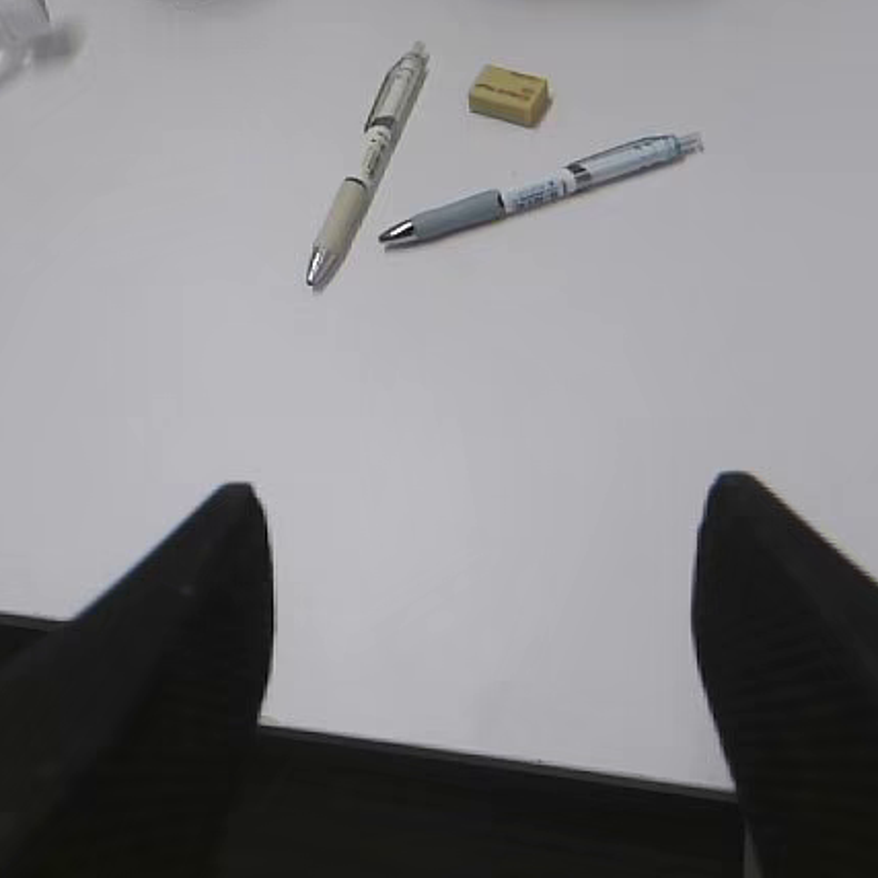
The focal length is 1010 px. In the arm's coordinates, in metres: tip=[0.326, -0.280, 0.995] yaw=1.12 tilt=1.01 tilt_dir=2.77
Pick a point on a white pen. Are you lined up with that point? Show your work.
White pen: at (401, 85)
Going straight down, the gripper lands at: (569, 826)
Gap right in the image ≈ -0.058 m
Gap up in the image ≈ 0.311 m
Image right, in the arm's axes = (cos(yaw), sin(yaw)) = (cos(1.12), sin(1.12)) = (0.436, 0.900)
Image up, in the arm's axes = (-sin(yaw), cos(yaw)) = (-0.900, 0.436)
Move = gap right × image right + gap up × image up = -0.058 × (0.436, 0.900) + 0.311 × (-0.900, 0.436) = (-0.305, 0.083) m
New position = tip + move = (0.326, -0.280) + (-0.305, 0.083) = (0.021, -0.197) m
Length of the move = √((-0.305)² + 0.083²) = 0.316 m
Lined up (within 0.02 m)? 0.316 ≥ 0.02, so no
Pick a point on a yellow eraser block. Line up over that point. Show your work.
Yellow eraser block: at (506, 95)
Going straight down, the gripper lands at: (569, 826)
Gap right in the image ≈ -0.010 m
Gap up in the image ≈ 0.295 m
Image right, in the arm's axes = (cos(yaw), sin(yaw)) = (cos(1.12), sin(1.12)) = (0.436, 0.900)
Image up, in the arm's axes = (-sin(yaw), cos(yaw)) = (-0.900, 0.436)
Move = gap right × image right + gap up × image up = -0.010 × (0.436, 0.900) + 0.295 × (-0.900, 0.436) = (-0.270, 0.120) m
New position = tip + move = (0.326, -0.280) + (-0.270, 0.120) = (0.056, -0.160) m
Length of the move = √((-0.270)² + 0.120²) = 0.295 m
Already lined up (within 0.02 m)? 0.295 ≥ 0.02, so no
